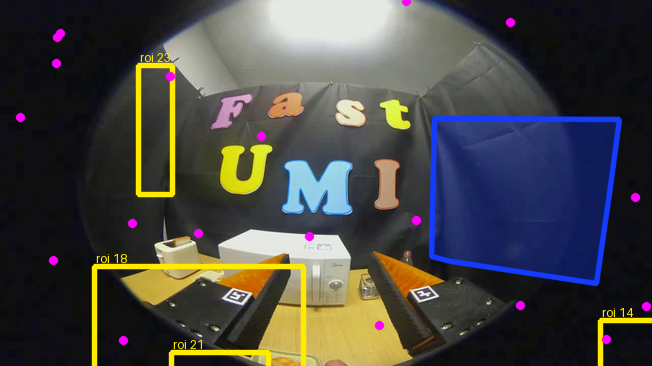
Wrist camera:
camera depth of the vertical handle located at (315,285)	394 mm.
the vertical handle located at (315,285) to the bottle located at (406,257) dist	311 mm.
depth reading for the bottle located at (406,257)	478 mm.
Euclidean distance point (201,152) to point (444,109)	1530 mm.
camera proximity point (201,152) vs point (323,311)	Point (323,311).
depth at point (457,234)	624 mm.
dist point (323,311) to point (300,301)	82 mm.
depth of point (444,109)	732 mm.
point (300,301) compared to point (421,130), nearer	Point (300,301).
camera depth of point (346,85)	945 mm.
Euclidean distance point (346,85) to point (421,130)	619 mm.
